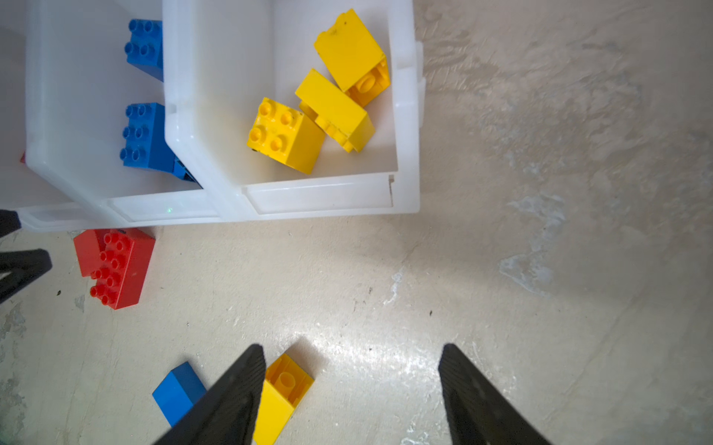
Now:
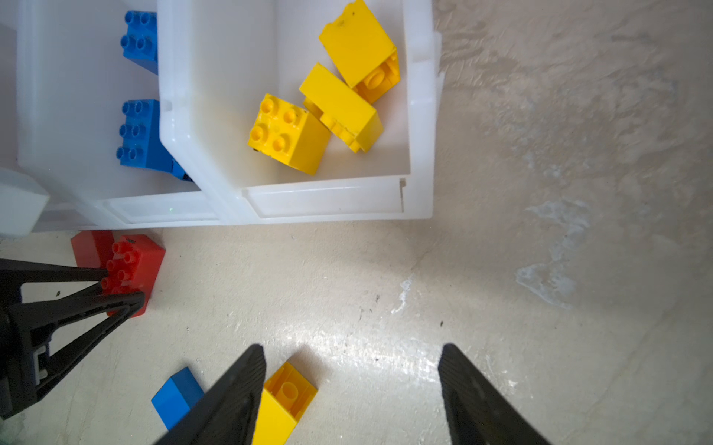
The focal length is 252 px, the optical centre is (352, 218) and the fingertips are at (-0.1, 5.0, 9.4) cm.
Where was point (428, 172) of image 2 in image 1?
[414, 168]
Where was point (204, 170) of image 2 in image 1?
[207, 169]
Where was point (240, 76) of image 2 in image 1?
[240, 80]
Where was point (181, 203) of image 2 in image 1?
[183, 201]
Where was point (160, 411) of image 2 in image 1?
[161, 405]
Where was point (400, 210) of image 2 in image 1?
[389, 205]
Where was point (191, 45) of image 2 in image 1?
[195, 53]
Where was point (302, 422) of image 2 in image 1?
[299, 411]
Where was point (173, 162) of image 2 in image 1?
[175, 163]
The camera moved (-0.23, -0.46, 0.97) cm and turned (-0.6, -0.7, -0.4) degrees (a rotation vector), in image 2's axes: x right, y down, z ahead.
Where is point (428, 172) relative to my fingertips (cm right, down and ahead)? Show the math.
In image 1: (414, 168)
Lens distortion: small
Without the rotation = (414, 168) rotated by (0.6, 0.7, 0.4) degrees = (418, 166)
Shift in x = 418 - 428 = -10 px
Pixels from centre = 418 - 352 = 66 px
Depth = (focal length * move right - pixels from centre * move ahead) / shift = (252 * (-0.23) - 66 * 0.97) / (-10) = (-57.96 - 64.02) / (-10) = -121.98 / (-10) = 12.2 cm
Right of the camera = (x - centre x) * depth / focal length = (428 - 352) * 12.2 / 252 = 3.7 cm
Down from the camera = (y - centre y) * depth / focal length = (172 - 218) * 12.2 / 252 = -2.2 cm
From the fingertips = (right, down, depth) - fingertips = (3.7, -2.2, 12.2) - (-0.1, 5.0, 9.4) = (3.8, -7.2, 2.8) cm
Between the fingers? no
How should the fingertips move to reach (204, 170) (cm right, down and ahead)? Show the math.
In image 1: (207, 169)
Lens distortion: small
Without the rotation = (207, 169) rotated by (0.6, 0.7, 0.4) degrees = (211, 166)
Shift in x = 211 - 204 = 7 px, too small to triangulate
Depth: about 13.4 cm
Right of the camera: about -7.9 cm
Down from the camera: about -2.4 cm
From the fingertips = (right, down, depth) - fingertips = (-7.9, -2.4, 13.4) - (-0.1, 5.0, 9.4) = (-7.8, -7.4, 4.0) cm
Between the fingers? no
